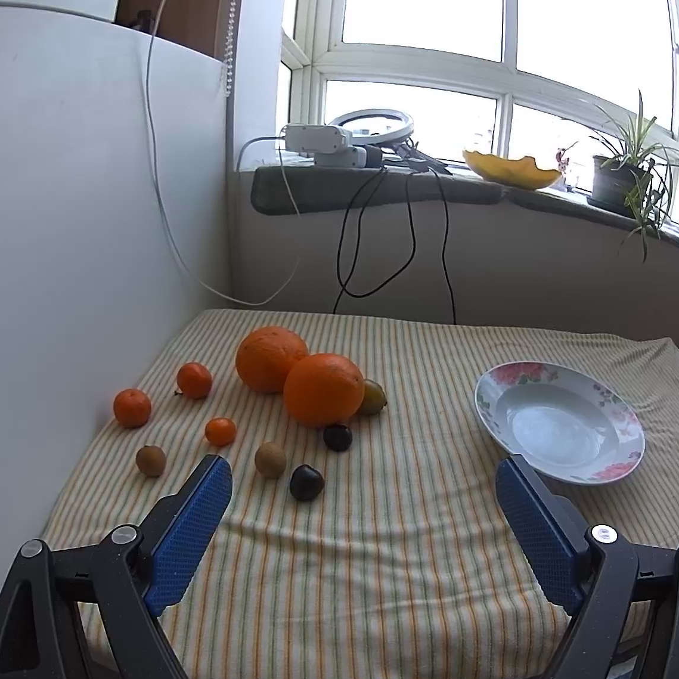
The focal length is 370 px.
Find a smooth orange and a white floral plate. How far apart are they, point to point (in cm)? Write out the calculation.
Smooth orange: pixel (322, 385), depth ≈ 29.3 cm
White floral plate: pixel (551, 415), depth ≈ 33.7 cm
Difference in the image plane ≈ 22.7 cm
Depth difference = 33.7 - 29.3 = 4.4 cm
Total distance = √(difference in the image plane² + depth difference²) = √(22.7² + 4.4²) = 23.1 cm
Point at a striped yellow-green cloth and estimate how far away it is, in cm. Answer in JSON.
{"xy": [395, 589], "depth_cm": 19.3}
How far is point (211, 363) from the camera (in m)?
0.397
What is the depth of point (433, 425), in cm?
33.4
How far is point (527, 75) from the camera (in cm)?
95.1
